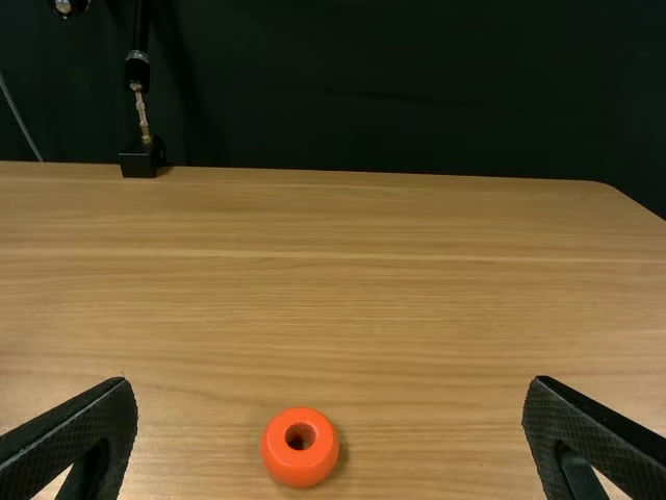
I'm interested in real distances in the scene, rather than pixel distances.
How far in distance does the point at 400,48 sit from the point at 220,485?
60.1 centimetres

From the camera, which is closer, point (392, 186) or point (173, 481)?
point (173, 481)

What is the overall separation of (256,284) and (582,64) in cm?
59.8

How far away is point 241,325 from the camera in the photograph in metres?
0.33

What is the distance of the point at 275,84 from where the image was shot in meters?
0.63

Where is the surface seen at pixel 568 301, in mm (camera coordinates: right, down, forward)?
(225, 46, 371)

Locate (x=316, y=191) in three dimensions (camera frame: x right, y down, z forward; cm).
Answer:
(-1.3, -8.2, 54.9)

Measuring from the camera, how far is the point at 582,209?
21.24 inches

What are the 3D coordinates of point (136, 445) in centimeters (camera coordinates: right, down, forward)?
(-11.2, 11.5, 23.7)

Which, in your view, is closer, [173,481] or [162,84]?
[173,481]

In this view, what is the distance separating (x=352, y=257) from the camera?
1.368 ft

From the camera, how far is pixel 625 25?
22.77 inches

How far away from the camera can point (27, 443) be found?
0.210 feet

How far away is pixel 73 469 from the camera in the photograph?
0.08 m

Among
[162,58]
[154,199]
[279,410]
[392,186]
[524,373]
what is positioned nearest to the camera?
[279,410]

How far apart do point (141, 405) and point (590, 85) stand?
0.73m

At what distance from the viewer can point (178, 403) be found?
262 mm

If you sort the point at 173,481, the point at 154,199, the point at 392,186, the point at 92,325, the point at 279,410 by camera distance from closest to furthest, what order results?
the point at 173,481, the point at 279,410, the point at 92,325, the point at 154,199, the point at 392,186

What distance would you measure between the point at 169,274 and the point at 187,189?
193mm

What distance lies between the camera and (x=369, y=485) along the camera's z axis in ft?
0.73

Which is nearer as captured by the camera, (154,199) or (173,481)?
(173,481)

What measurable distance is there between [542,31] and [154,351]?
2.167 feet

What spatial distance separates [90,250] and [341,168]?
0.42 metres
